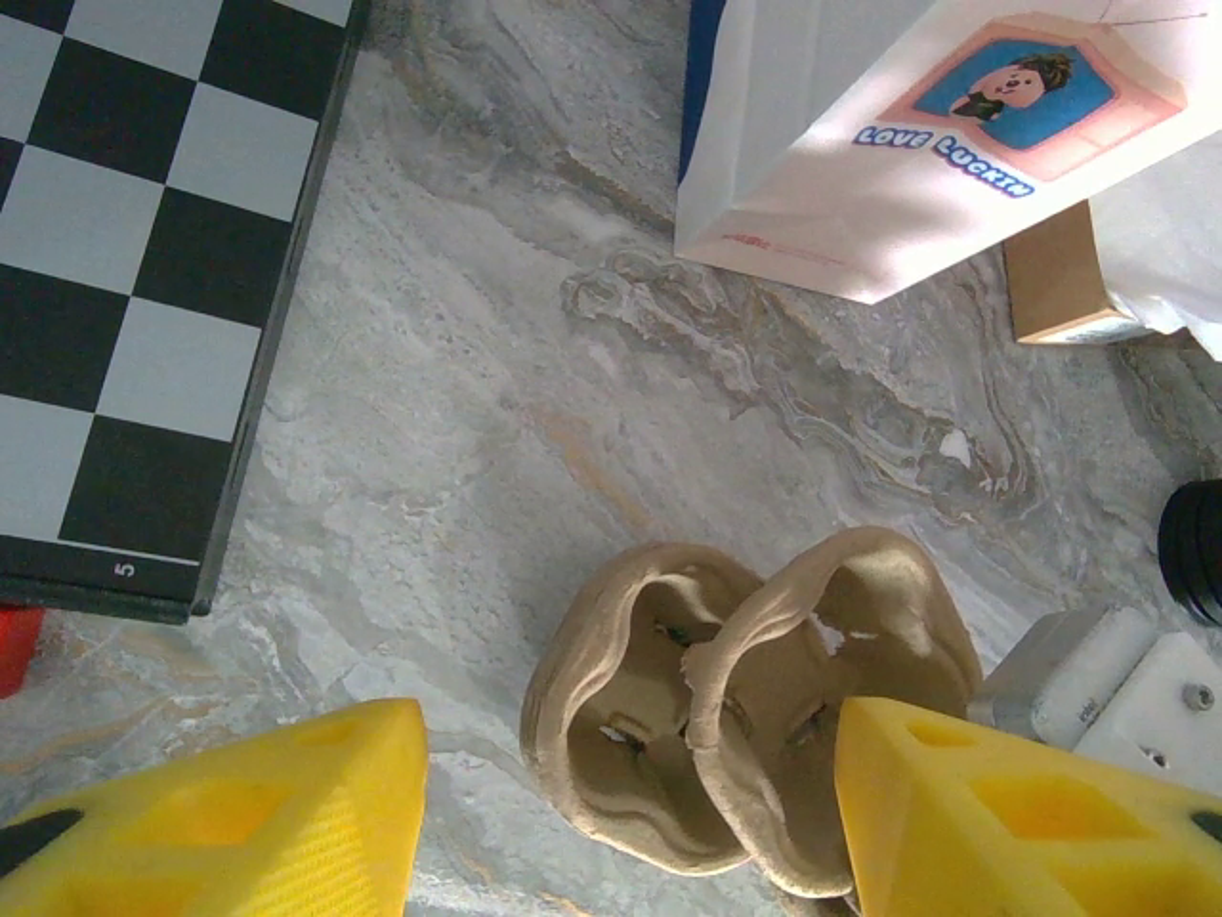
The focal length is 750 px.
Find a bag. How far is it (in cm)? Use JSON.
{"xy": [871, 142], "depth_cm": 25.6}
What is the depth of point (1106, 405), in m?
0.44
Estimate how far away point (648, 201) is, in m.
0.35
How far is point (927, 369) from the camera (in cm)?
39.9
